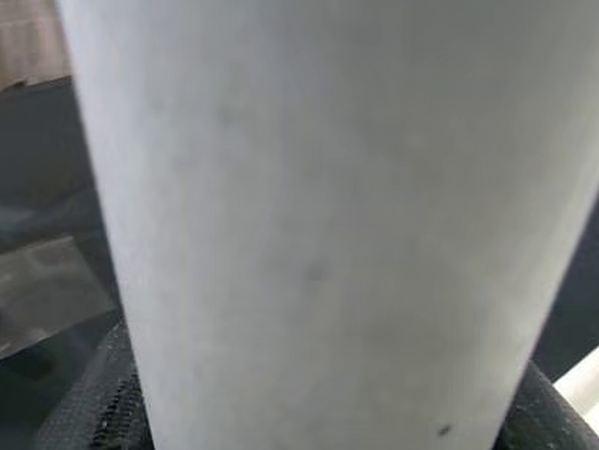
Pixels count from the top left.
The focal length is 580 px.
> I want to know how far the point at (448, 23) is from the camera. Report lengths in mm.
42mm
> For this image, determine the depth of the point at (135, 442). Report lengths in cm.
5.9cm
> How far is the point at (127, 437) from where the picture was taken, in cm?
5.9cm
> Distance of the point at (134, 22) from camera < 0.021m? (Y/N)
N
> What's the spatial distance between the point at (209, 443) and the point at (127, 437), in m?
0.012m
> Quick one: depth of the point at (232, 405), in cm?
5.3cm
